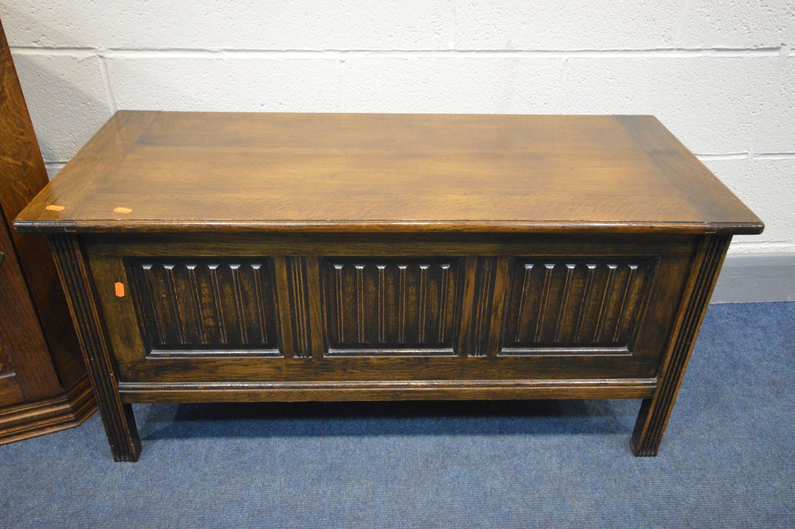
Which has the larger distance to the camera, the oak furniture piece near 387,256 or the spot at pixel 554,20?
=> The spot at pixel 554,20.
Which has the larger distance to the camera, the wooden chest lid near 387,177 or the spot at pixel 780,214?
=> The spot at pixel 780,214.
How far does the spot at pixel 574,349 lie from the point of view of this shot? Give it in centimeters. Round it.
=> About 135cm.
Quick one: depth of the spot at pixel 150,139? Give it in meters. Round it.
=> About 1.39m.
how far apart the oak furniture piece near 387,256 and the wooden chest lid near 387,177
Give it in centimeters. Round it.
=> About 13cm.
